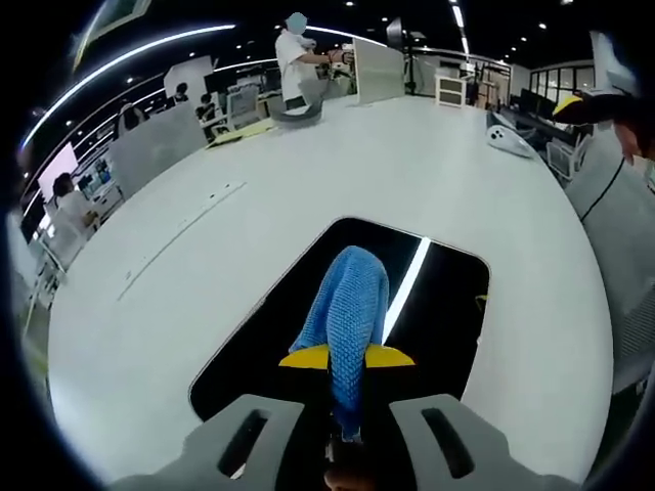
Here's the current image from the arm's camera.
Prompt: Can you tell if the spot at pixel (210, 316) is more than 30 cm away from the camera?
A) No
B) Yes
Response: A) No

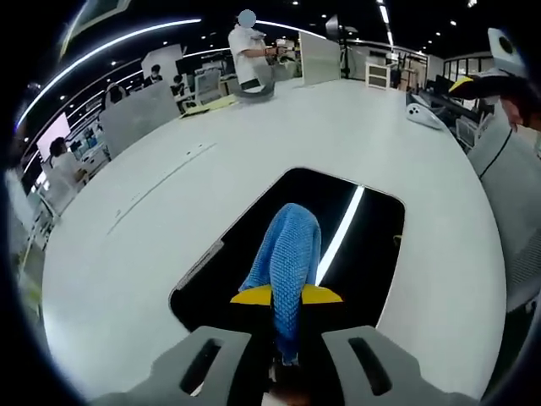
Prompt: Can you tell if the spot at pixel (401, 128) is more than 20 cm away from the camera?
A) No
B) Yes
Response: B) Yes

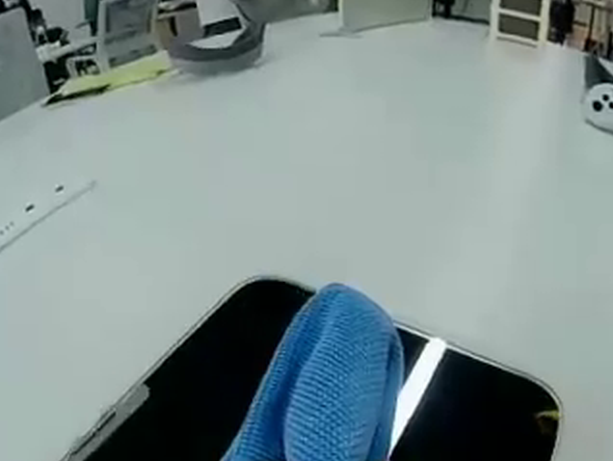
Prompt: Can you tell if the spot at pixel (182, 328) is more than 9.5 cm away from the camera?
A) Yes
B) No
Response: A) Yes

